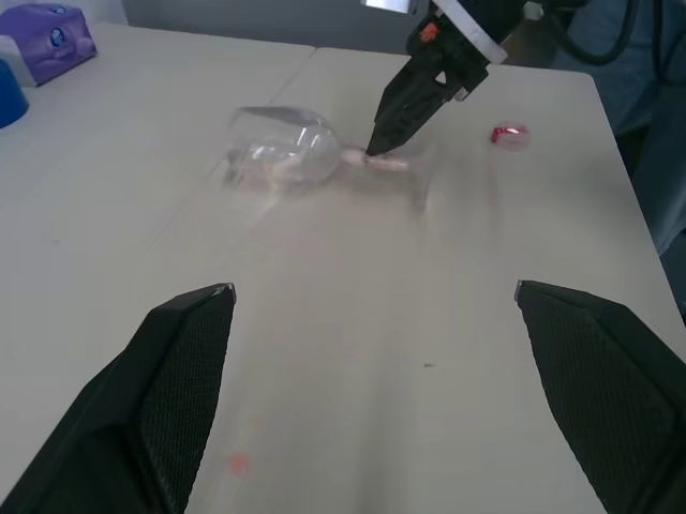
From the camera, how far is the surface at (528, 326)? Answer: 3.9 inches
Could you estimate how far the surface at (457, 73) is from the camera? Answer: 11.8 inches
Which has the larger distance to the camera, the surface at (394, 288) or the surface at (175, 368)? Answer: the surface at (394, 288)
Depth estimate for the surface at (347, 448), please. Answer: 8.9 inches
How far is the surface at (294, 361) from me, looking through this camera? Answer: 10.3 inches
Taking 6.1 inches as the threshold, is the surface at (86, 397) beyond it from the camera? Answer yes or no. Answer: no
